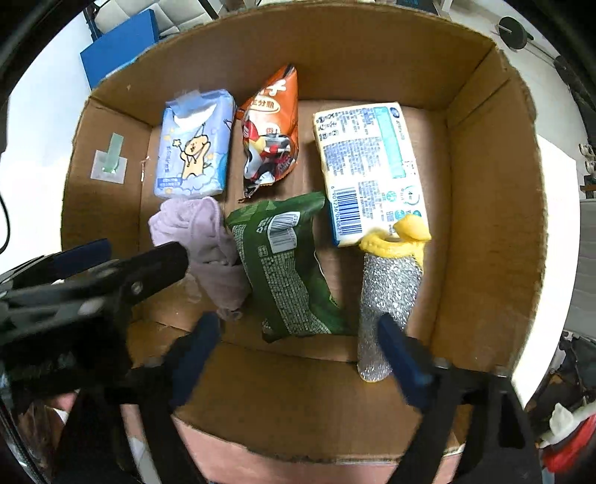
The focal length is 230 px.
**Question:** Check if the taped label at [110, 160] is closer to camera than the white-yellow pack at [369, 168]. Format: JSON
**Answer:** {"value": false}

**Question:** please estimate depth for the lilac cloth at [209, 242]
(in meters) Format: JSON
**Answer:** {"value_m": 0.15}

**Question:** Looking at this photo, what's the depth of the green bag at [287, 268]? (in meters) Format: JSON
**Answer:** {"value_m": 0.14}

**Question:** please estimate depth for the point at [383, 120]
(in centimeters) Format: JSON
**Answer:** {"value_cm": 12}

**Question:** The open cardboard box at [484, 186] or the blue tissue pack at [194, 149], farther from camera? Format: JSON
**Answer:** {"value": "blue tissue pack"}

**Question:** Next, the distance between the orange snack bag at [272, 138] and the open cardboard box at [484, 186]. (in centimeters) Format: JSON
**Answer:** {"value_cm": 15}

